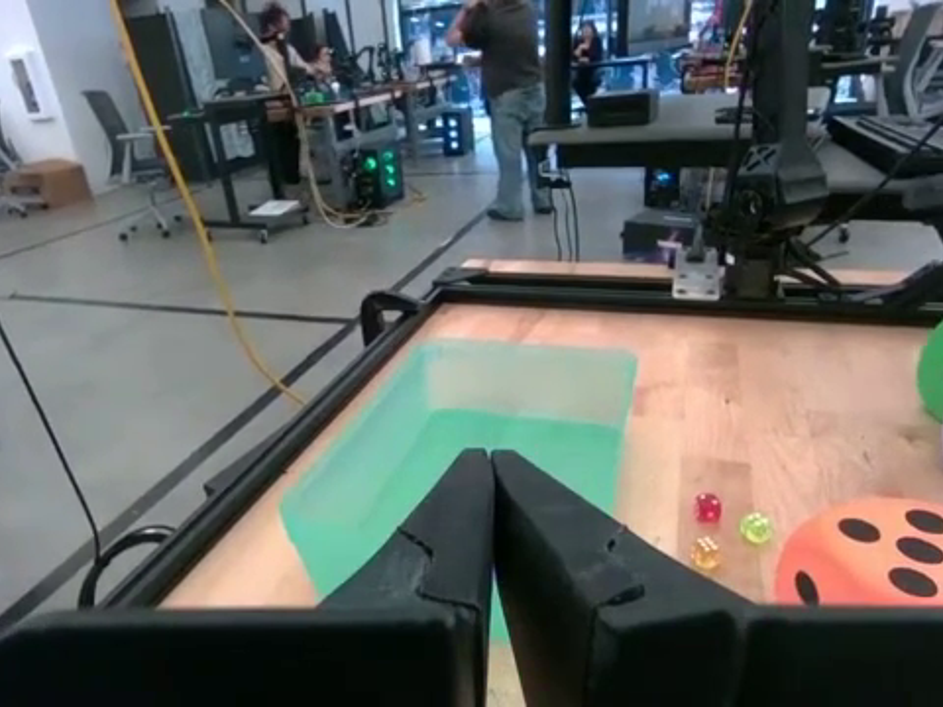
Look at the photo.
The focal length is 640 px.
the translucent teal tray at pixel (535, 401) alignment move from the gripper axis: 8 centimeters right; 17 centimeters down
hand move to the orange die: 19 centimeters right; 12 centimeters down; 14 centimeters forward
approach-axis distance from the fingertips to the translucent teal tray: 41 centimeters
